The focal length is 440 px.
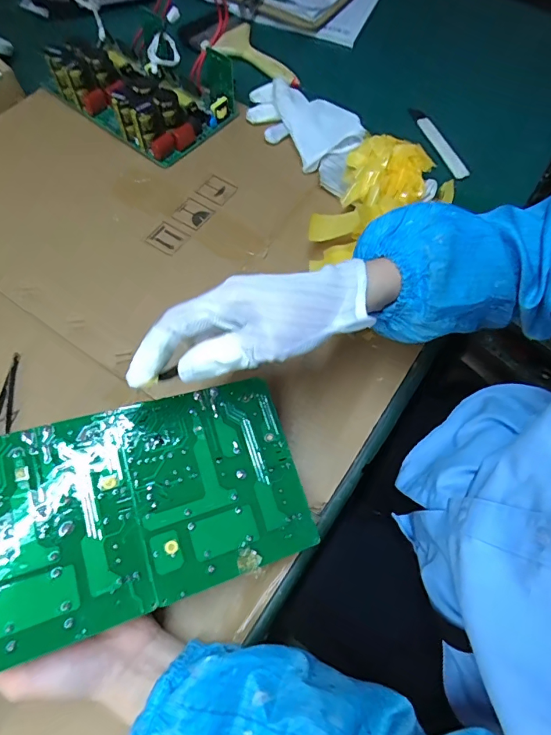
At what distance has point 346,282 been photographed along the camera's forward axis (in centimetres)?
28.9

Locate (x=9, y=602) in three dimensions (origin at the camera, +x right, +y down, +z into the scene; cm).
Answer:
(-16.0, 14.1, 26.6)

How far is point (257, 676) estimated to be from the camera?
297 mm

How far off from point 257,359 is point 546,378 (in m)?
0.932

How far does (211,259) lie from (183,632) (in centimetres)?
35.4

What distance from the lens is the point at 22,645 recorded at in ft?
0.852

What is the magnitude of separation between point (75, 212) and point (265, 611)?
46.1 cm

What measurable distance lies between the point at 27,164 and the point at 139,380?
1.328 ft

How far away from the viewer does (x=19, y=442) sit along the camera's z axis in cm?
30.2

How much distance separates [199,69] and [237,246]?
11.35 inches

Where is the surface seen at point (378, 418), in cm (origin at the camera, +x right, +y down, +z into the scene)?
(9.6, 4.8, 41.1)

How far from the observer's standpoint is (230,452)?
0.340 metres

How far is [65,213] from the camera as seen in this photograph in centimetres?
50.8

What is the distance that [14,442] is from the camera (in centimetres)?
30.1

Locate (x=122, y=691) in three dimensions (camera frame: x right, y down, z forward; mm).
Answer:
(-97, 206, 283)

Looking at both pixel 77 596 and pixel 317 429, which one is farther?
pixel 317 429

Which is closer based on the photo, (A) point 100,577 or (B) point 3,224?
(A) point 100,577

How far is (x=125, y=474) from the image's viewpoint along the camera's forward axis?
1.024 feet

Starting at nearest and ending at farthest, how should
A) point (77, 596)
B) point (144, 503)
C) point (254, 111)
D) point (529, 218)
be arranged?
point (77, 596) < point (144, 503) < point (529, 218) < point (254, 111)

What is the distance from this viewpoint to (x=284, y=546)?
12.69 inches

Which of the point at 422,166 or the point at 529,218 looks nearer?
the point at 529,218

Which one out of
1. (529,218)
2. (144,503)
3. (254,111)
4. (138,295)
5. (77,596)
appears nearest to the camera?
(77,596)

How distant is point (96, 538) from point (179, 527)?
0.054 metres
